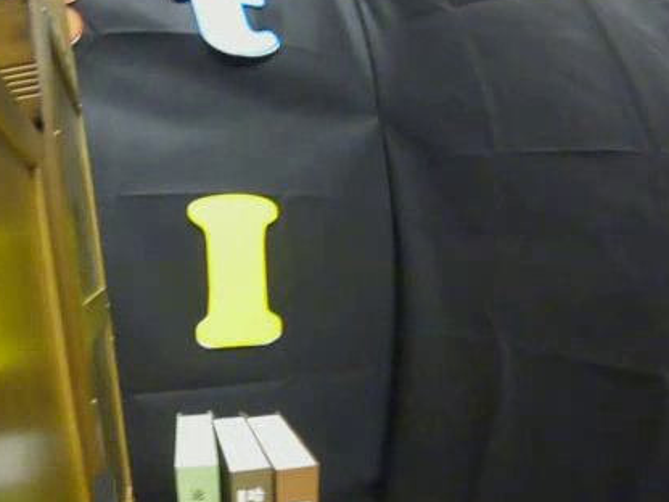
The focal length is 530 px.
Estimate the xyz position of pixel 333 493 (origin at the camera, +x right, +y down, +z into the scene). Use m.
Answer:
(0.030, 0.571, 1.002)

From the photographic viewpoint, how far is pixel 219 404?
0.905m

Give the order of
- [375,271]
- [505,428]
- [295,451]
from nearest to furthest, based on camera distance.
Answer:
[295,451], [505,428], [375,271]

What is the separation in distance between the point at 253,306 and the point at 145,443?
35.7cm

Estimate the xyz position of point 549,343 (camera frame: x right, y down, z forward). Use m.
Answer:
(0.380, 0.140, 0.828)

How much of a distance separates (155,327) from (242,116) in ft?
1.660

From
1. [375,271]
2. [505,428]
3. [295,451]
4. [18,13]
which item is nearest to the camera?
[18,13]

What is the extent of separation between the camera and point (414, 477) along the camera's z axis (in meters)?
0.991

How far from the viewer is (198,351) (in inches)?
35.32

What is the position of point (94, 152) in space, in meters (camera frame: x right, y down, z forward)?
(-0.417, -0.226, 0.870)

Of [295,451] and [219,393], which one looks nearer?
[295,451]

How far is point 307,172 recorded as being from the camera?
1046 mm

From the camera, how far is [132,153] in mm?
899

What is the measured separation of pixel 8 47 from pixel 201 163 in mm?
639

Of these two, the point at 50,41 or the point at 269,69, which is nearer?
the point at 50,41

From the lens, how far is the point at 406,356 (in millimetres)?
1070

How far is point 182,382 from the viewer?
877 millimetres

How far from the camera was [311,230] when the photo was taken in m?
1.029

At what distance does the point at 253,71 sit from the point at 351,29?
12.57 inches

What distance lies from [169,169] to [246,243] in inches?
8.33

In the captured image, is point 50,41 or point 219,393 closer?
point 50,41

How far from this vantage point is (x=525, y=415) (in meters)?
0.835

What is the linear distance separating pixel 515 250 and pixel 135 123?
0.728 m
